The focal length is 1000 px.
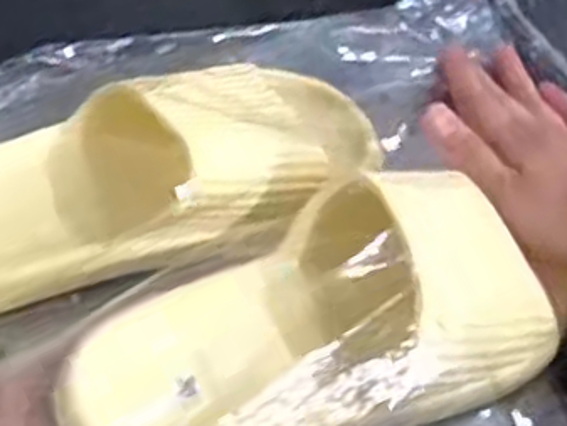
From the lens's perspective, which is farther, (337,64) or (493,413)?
(337,64)

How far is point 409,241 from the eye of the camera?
0.414 meters

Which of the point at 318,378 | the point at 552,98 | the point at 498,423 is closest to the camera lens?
the point at 318,378

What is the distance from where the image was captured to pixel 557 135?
1.671ft

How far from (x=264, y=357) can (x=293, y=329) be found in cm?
1.7

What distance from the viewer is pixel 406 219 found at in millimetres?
424

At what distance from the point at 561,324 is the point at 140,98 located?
0.219 m

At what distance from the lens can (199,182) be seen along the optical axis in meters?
0.446

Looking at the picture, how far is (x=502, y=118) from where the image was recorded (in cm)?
51.7

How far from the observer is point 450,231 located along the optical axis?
43.8 centimetres

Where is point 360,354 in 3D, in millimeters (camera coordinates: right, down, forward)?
(31, 57, 397)

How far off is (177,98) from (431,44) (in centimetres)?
17.6

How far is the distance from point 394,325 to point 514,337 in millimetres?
63

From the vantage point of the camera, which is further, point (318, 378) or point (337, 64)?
point (337, 64)

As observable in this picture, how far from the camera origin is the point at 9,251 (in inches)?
18.27

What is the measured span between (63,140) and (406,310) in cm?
19.0

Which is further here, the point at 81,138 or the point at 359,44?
the point at 359,44

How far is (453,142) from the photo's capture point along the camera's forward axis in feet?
1.592

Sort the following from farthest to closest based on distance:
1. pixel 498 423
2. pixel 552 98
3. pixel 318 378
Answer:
pixel 552 98, pixel 498 423, pixel 318 378

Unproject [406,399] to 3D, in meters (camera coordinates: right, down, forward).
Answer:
(0.050, 0.075, 0.401)

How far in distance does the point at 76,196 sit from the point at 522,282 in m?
0.211

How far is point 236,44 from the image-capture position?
56.3 cm

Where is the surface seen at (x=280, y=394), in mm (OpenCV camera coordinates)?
(-1, 72, 390)
